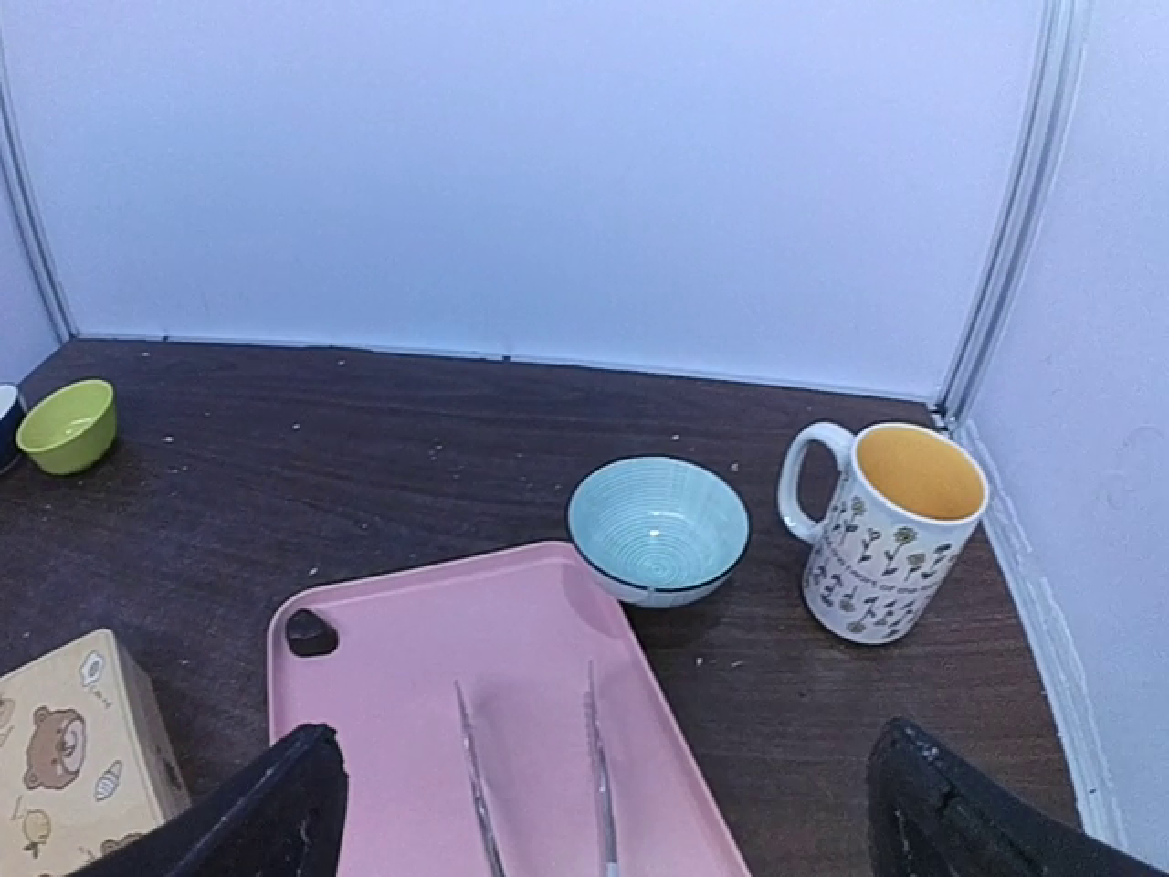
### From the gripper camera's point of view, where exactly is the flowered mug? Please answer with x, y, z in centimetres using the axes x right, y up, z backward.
(15.2, -3.6, -30.0)

